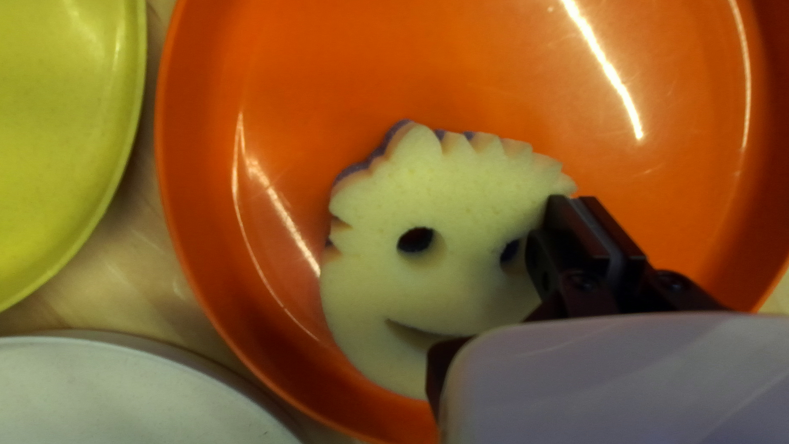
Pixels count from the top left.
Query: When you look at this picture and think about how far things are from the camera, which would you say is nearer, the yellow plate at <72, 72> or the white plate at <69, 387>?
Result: The yellow plate.
